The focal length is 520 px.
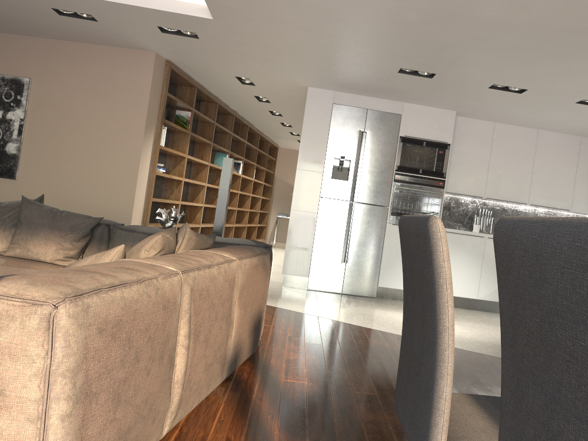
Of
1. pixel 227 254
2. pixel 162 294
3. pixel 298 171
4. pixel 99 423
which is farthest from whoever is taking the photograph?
pixel 298 171

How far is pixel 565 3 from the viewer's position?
10.3ft

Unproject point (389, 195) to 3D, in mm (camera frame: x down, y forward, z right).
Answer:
(-315, 6446, 1210)

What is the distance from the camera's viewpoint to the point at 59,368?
4.24 ft

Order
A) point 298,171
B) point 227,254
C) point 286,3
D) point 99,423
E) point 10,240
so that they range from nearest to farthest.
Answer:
point 99,423 → point 227,254 → point 10,240 → point 286,3 → point 298,171

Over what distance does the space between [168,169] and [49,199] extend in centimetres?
157

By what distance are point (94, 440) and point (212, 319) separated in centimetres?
86

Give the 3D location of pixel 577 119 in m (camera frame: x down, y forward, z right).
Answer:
(-1.21, 5.81, 3.35)

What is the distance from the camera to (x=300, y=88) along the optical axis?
6.59m

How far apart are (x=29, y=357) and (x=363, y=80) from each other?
5.02 m

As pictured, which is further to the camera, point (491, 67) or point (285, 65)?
point (285, 65)

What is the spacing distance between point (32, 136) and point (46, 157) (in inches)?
11.3

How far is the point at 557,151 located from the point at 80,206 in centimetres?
599

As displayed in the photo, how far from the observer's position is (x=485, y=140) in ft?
21.8

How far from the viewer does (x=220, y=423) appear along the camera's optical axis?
2.25m

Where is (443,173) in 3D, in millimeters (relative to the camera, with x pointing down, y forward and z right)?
(-596, 6425, 1900)

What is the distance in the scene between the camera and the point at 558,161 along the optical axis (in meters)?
6.64

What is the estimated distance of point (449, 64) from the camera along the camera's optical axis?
4.68 m

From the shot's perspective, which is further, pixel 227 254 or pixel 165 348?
pixel 227 254

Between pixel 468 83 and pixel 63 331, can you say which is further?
pixel 468 83

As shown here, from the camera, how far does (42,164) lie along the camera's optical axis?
6224 mm

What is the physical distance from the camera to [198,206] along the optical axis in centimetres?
816

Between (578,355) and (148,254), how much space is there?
6.92ft
